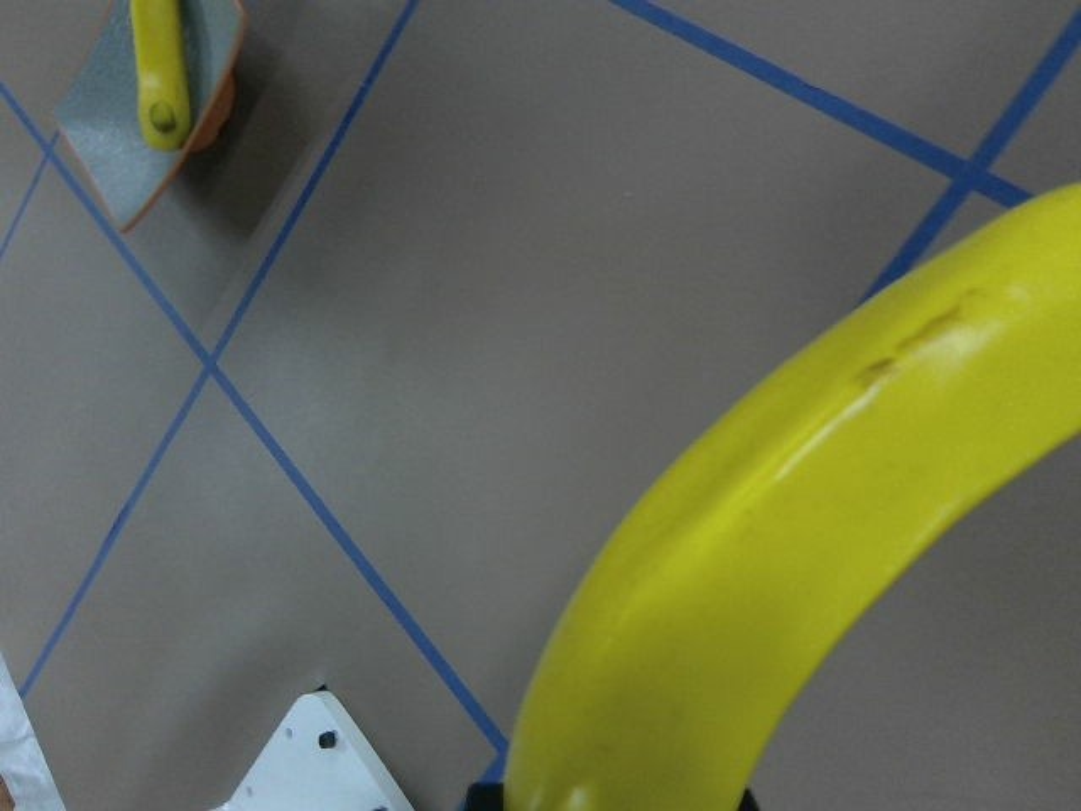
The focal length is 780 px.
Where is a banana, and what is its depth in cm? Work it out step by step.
Position in the image: (789, 516)
Edges: (715, 426), (889, 586)
Span in pixels = sqrt((889 - 715)**2 + (586 - 426)**2) = 236 px
True span ~ 3.2 cm
Distance = focal length * true span / span in pixels = 780 * 3.2 / 236 = 10.6 cm
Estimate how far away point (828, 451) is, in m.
0.101
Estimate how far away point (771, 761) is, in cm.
38.0
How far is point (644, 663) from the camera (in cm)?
10.4
